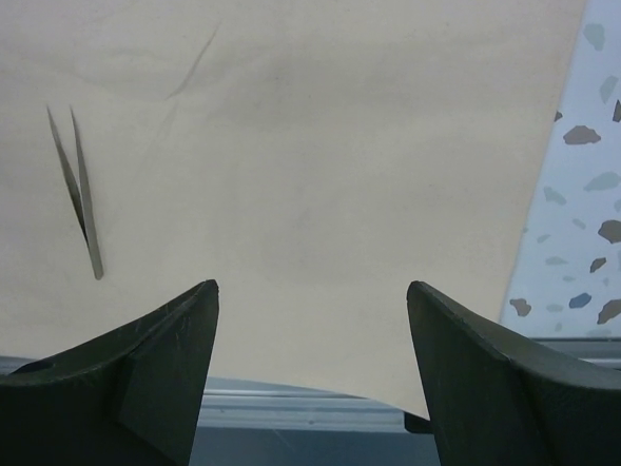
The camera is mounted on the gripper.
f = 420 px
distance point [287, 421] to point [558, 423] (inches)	14.4
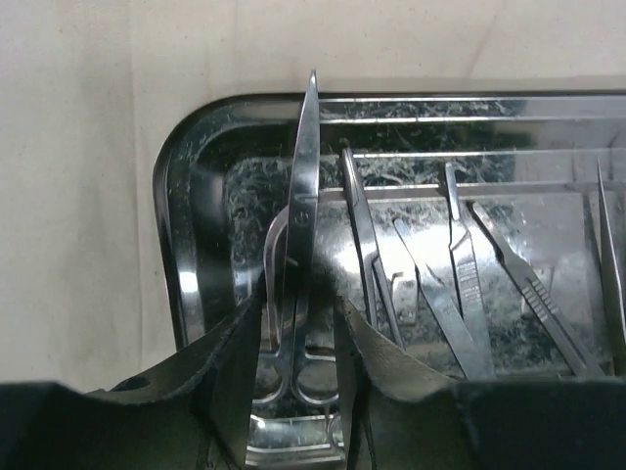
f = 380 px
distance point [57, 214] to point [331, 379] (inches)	5.0
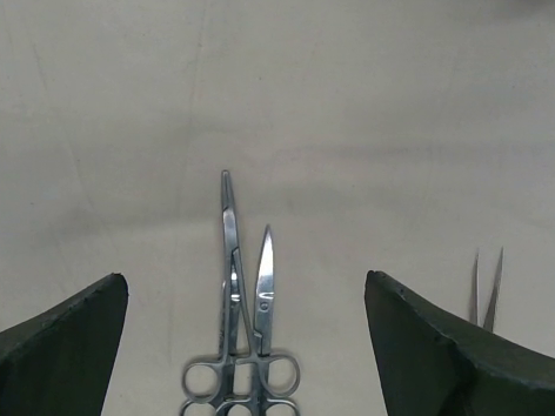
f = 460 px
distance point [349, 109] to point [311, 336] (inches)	5.3
